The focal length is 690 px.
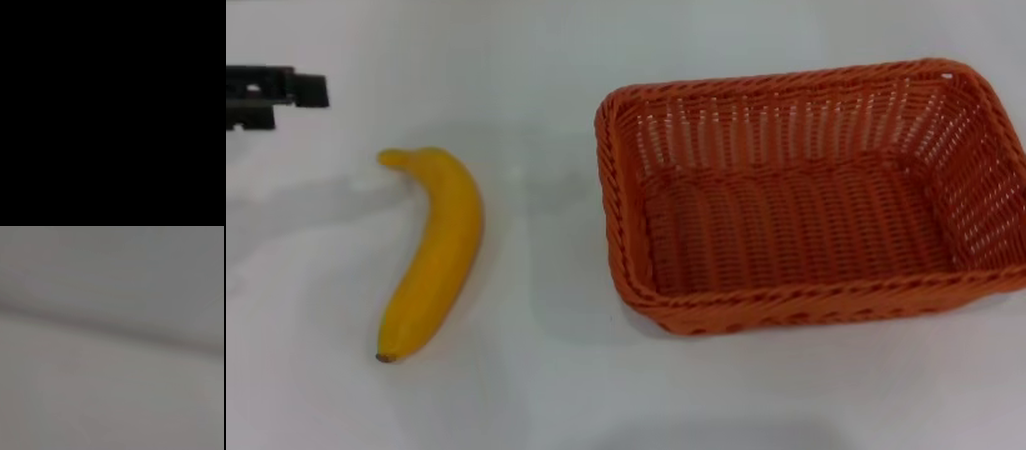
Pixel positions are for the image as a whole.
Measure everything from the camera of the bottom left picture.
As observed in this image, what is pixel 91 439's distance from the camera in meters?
0.469

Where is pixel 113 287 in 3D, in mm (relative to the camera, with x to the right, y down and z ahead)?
(1, -38, 532)

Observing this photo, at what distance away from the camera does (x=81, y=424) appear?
1.551ft

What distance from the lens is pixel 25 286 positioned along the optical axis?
50.3 centimetres

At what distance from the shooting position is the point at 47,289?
20.15 inches

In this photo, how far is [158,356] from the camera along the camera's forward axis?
0.586 m

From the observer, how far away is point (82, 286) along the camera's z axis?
0.521m

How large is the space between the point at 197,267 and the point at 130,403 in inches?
4.70

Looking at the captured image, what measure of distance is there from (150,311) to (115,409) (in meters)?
0.103

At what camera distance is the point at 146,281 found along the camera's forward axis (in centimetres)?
53.7

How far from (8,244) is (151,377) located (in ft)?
0.546

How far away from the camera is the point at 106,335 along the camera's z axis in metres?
0.564

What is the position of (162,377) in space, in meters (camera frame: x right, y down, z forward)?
(0.041, 0.033, 0.566)

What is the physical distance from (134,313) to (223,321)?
9.3 cm

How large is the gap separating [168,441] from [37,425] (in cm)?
11.6

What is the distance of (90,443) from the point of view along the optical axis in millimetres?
465

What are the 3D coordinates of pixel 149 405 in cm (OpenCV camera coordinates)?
(2.9, 5.2, 53.2)

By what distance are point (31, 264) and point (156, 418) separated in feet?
0.492
